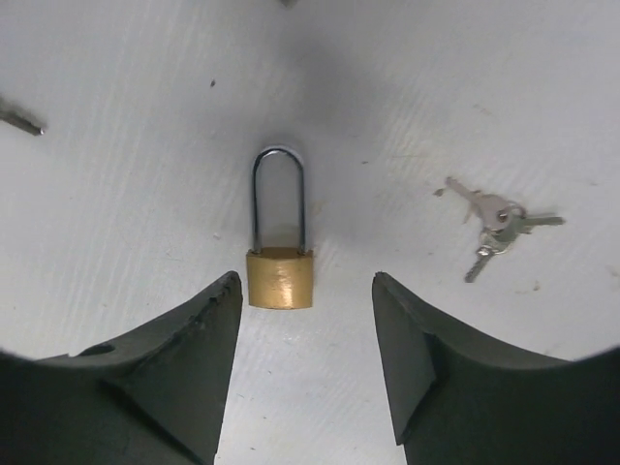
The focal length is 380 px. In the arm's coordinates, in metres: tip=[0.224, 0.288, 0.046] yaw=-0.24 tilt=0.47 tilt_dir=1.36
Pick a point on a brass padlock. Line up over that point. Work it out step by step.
Brass padlock: at (281, 271)
Going straight down, the gripper lands at: (309, 255)
Offset right in the picture ≈ -0.012 m
Offset up in the picture ≈ -0.005 m
Picture right, in the arm's axes = (cos(yaw), sin(yaw)) = (cos(-0.24), sin(-0.24)) = (0.971, -0.238)
Picture up, in the arm's axes = (-sin(yaw), cos(yaw)) = (0.238, 0.971)
Move = offset right × picture right + offset up × picture up = -0.012 × (0.971, -0.238) + (-0.005) × (0.238, 0.971) = (-0.013, -0.002) m
Goal = tip + move = (0.224, 0.288) + (-0.013, -0.002) = (0.211, 0.286) m
Distance to move = √((-0.013)² + (-0.002)²) = 0.013 m
Already lined up (within 0.02 m)? 0.013 < 0.02, so yes
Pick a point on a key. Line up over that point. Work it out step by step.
Key: at (494, 208)
Going straight down, the gripper lands at: (309, 255)
Offset right in the picture ≈ 0.080 m
Offset up in the picture ≈ 0.022 m
Picture right, in the arm's axes = (cos(yaw), sin(yaw)) = (cos(-0.24), sin(-0.24)) = (0.971, -0.238)
Picture up, in the arm's axes = (-sin(yaw), cos(yaw)) = (0.238, 0.971)
Move = offset right × picture right + offset up × picture up = 0.080 × (0.971, -0.238) + 0.022 × (0.238, 0.971) = (0.083, 0.002) m
Goal = tip + move = (0.224, 0.288) + (0.083, 0.002) = (0.307, 0.290) m
Distance to move = √(0.083² + 0.002²) = 0.083 m
Already lined up (within 0.02 m)? 0.083 ≥ 0.02, so no
